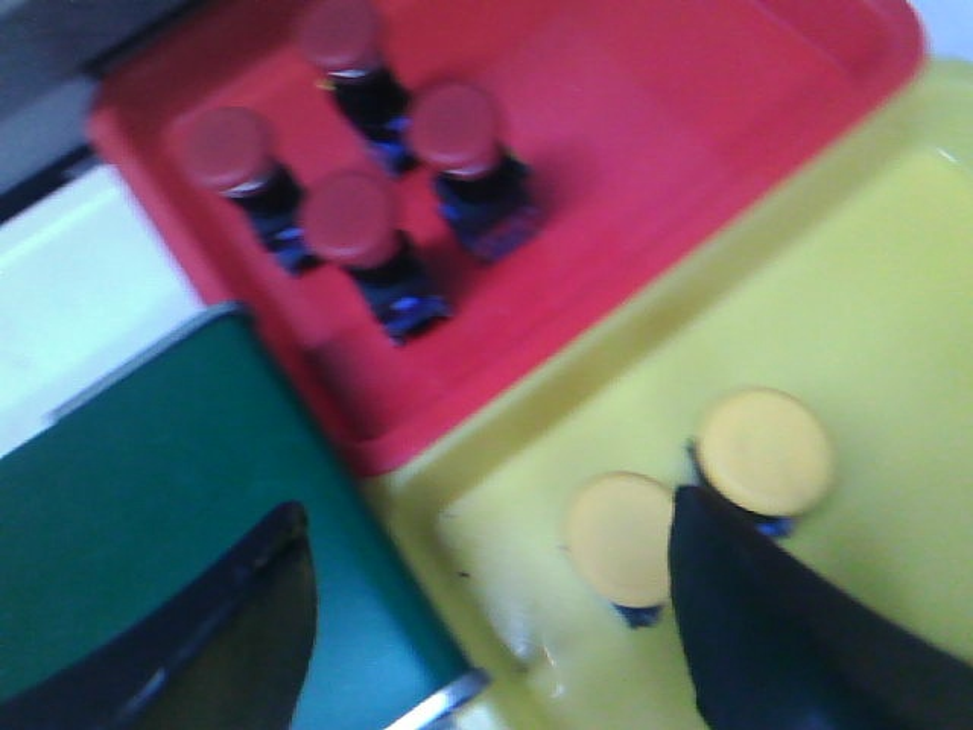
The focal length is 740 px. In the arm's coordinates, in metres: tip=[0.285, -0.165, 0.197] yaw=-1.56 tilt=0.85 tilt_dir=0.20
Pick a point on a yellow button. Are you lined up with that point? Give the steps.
Yellow button: at (619, 516)
Where the gripper would land if lowered straight down: (598, 651)
Error right in the image ~ 0.016 m
Error up in the image ~ 0.031 m
Image right, in the arm's axes = (cos(yaw), sin(yaw)) = (cos(-1.56), sin(-1.56)) = (0.011, -1.000)
Image up, in the arm's axes = (-sin(yaw), cos(yaw)) = (1.000, 0.011)
Move = error right * image right + error up * image up = 0.016 * (0.011, -1.000) + 0.031 * (1.000, 0.011) = (0.031, -0.016) m
Goal = tip + move = (0.285, -0.165) + (0.031, -0.016) = (0.316, -0.181) m
Distance to move = sqrt(0.031**2 + (-0.016)**2) = 0.035 m
Lined up (within 0.02 m)? 0.035 >= 0.02, so no
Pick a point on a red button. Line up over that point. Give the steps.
Red button: at (350, 212)
Where the gripper would land if lowered straight down: (598, 651)
Error right in the image ~ -0.067 m
Error up in the image ~ 0.143 m
Image right, in the arm's axes = (cos(yaw), sin(yaw)) = (cos(-1.56), sin(-1.56)) = (0.011, -1.000)
Image up, in the arm's axes = (-sin(yaw), cos(yaw)) = (1.000, 0.011)
Move = error right * image right + error up * image up = -0.067 * (0.011, -1.000) + 0.143 * (1.000, 0.011) = (0.142, 0.069) m
Goal = tip + move = (0.285, -0.165) + (0.142, 0.069) = (0.427, -0.096) m
Distance to move = sqrt(0.142**2 + 0.069**2) = 0.158 m
Lined up before moving (within 0.02 m)? 0.158 >= 0.02, so no
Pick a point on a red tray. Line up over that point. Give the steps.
Red tray: at (660, 113)
Where the gripper would land if lowered straight down: (598, 651)
Error right in the image ~ 0.053 m
Error up in the image ~ 0.235 m
Image right, in the arm's axes = (cos(yaw), sin(yaw)) = (cos(-1.56), sin(-1.56)) = (0.011, -1.000)
Image up, in the arm's axes = (-sin(yaw), cos(yaw)) = (1.000, 0.011)
Move = error right * image right + error up * image up = 0.053 * (0.011, -1.000) + 0.235 * (1.000, 0.011) = (0.236, -0.050) m
Goal = tip + move = (0.285, -0.165) + (0.236, -0.050) = (0.521, -0.215) m
Distance to move = sqrt(0.236**2 + (-0.050)**2) = 0.241 m
Lined up before moving (within 0.02 m)? 0.241 >= 0.02, so no
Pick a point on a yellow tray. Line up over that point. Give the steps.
Yellow tray: at (832, 297)
Where the gripper would land if lowered straight down: (598, 651)
Error right in the image ~ 0.110 m
Error up in the image ~ 0.134 m
Image right, in the arm's axes = (cos(yaw), sin(yaw)) = (cos(-1.56), sin(-1.56)) = (0.011, -1.000)
Image up, in the arm's axes = (-sin(yaw), cos(yaw)) = (1.000, 0.011)
Move = error right * image right + error up * image up = 0.110 * (0.011, -1.000) + 0.134 * (1.000, 0.011) = (0.135, -0.109) m
Goal = tip + move = (0.285, -0.165) + (0.135, -0.109) = (0.420, -0.274) m
Distance to move = sqrt(0.135**2 + (-0.109)**2) = 0.174 m
Lined up before moving (within 0.02 m)? 0.174 >= 0.02, so no
